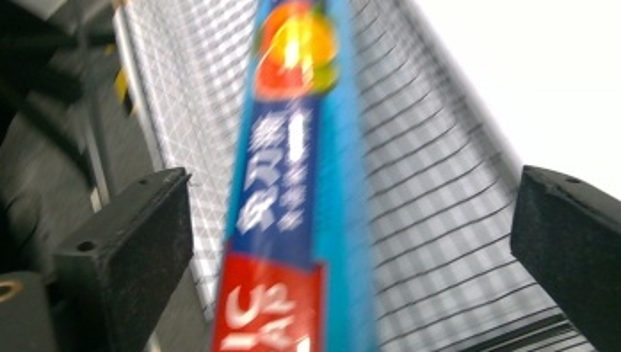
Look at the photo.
basket (x, y) = 449,182
the spot at 73,57 camera distance = 126.2 centimetres
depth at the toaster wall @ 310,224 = no toaster wall in view
